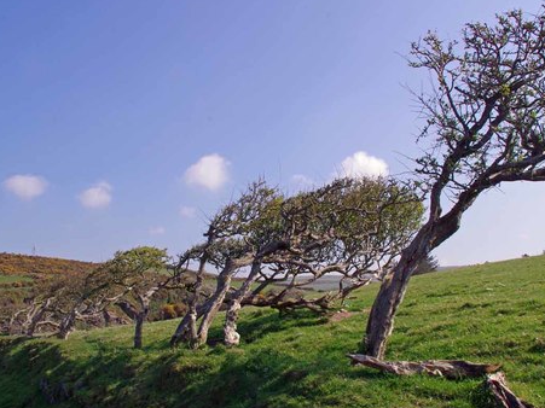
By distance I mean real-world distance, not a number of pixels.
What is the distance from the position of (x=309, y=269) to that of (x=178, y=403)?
1299cm

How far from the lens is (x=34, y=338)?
39917 millimetres

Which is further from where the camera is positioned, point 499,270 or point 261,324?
point 499,270

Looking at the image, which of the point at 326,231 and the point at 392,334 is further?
the point at 326,231

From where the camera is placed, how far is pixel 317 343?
19.7 meters

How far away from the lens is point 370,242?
115ft

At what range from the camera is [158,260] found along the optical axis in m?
33.6

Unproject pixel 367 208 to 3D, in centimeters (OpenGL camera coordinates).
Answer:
(573, -27, -3168)

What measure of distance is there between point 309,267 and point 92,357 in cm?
1087

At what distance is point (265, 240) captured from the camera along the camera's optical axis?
2822 centimetres

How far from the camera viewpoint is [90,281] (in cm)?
3750

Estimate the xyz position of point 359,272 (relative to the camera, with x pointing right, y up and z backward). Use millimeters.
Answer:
(4817, -3798, -29210)

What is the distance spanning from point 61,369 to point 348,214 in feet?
57.9

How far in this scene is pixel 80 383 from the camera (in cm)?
2004

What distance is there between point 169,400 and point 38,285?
5337 centimetres

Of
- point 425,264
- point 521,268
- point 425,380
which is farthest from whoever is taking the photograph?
point 425,264

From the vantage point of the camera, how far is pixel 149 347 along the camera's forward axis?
27261 mm

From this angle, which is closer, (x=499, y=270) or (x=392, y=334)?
(x=392, y=334)

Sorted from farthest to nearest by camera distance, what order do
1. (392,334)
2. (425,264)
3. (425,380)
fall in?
(425,264) > (392,334) > (425,380)

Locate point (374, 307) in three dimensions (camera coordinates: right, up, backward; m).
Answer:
(2.82, -2.88, -14.65)

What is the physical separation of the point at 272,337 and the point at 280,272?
4212mm

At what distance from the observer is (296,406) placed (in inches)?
438

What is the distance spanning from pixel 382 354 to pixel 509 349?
356 cm
